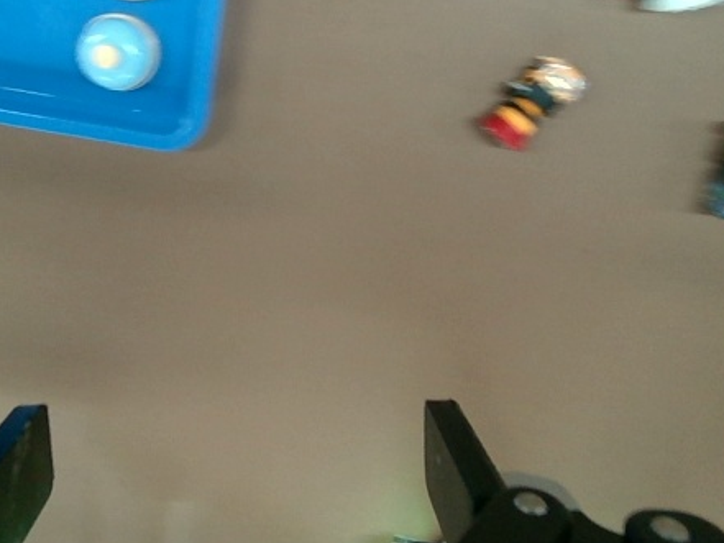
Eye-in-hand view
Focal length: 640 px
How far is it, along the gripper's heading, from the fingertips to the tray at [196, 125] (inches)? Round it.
around 15 in
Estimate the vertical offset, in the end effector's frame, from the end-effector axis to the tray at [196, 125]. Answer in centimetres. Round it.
up: 6 cm
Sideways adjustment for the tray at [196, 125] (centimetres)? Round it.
left: 6 cm
